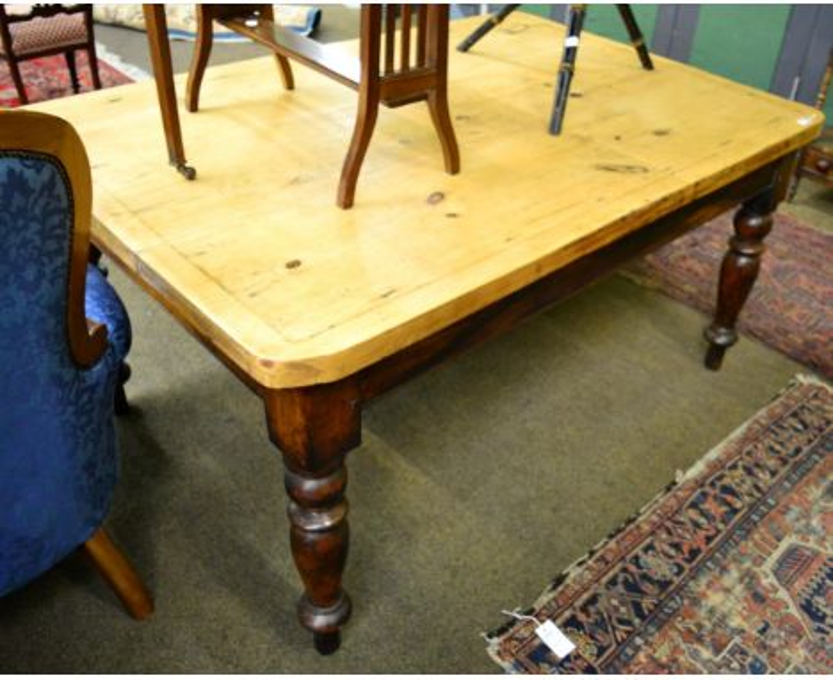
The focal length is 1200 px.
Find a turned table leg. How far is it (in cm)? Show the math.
Pixel: (319, 495)
Edges: (312, 388), (326, 652)
Apparent size = √((326 − 312)² + (652 − 388)²) = 264 px
Real size ≈ 60.3 cm
Distance from the camera = focal length × real size ÷ apparent size = 1200 × 60.3 ÷ 264 = 274.1 cm
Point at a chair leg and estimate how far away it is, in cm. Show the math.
Pixel: (118, 575)
Edges: (93, 534), (146, 616)
Apparent size = √((146 − 93)² + (616 − 534)²) = 98 px
Real size ≈ 25.4 cm
Distance from the camera = focal length × real size ÷ apparent size = 1200 × 25.4 ÷ 98 = 311.0 cm
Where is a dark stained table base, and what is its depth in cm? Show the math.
Pixel: (340, 404)
Edges: (292, 495), (794, 164)
Apparent size = √((794 − 292)² + (495 − 164)²) = 601 px
Real size ≈ 142.7 cm
Distance from the camera = focal length × real size ÷ apparent size = 1200 × 142.7 ÷ 601 = 284.9 cm
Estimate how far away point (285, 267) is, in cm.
273.0
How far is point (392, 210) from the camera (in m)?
2.979
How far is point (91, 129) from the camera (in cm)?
331.7
